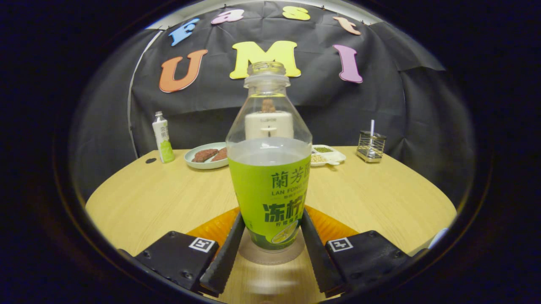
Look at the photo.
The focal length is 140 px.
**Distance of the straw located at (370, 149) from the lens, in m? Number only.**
0.365

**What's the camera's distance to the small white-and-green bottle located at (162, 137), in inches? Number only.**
13.8

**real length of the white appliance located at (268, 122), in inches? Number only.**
1.2

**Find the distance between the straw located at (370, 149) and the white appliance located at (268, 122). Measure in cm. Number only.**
43.0

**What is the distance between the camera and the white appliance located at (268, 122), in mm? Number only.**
78

